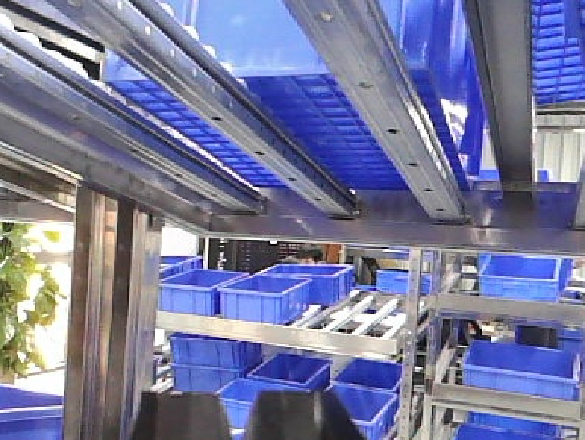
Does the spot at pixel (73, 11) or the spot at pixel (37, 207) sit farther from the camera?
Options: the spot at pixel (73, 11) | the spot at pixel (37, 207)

the spot at pixel (37, 207)

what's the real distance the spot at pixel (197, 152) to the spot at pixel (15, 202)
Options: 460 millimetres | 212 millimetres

460 millimetres

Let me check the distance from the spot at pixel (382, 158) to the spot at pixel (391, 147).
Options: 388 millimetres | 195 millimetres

195 millimetres

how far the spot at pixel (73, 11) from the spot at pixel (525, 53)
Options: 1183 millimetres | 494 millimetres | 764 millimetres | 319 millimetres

319 millimetres

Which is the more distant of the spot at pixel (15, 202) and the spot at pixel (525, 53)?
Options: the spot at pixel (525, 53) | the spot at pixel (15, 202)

the spot at pixel (15, 202)

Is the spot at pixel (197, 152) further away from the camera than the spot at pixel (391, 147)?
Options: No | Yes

Yes

